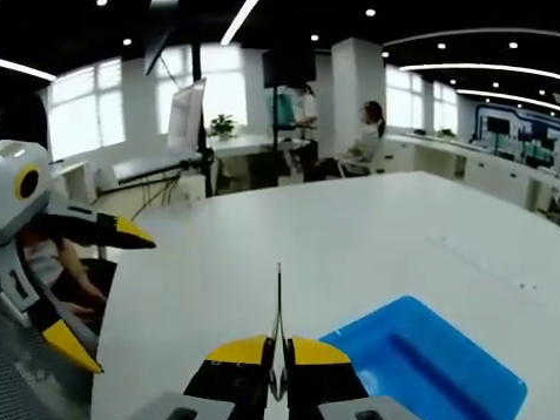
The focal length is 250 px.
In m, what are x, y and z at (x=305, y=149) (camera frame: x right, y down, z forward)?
(0.256, -0.599, 2.409)

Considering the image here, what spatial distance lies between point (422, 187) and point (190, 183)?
73.9 cm

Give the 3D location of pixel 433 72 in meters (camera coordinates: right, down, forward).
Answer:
(3.758, -3.405, 4.541)

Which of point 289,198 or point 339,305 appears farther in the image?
point 289,198

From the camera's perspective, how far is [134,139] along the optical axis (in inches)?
144.01

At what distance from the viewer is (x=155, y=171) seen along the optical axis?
2.066 ft

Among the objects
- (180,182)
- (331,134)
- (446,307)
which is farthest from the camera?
(331,134)

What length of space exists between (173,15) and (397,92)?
18.426ft

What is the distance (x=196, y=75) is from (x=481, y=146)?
227.14 inches

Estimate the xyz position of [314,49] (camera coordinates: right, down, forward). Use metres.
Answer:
(0.248, -1.156, 1.514)

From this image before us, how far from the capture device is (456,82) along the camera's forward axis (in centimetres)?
459.6

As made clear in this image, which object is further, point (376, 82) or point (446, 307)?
point (376, 82)

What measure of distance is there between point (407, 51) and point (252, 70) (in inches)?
122.34

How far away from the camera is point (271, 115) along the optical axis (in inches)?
72.16

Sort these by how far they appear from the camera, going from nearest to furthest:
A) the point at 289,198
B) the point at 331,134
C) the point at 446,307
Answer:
the point at 446,307
the point at 289,198
the point at 331,134

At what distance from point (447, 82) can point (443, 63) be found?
1.578m

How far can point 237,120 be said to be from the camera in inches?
164.83

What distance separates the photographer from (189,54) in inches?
138.41

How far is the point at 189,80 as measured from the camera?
12.051ft

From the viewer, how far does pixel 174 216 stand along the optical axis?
0.571 meters

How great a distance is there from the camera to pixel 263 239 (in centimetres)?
45.2

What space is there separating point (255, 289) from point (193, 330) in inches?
4.04
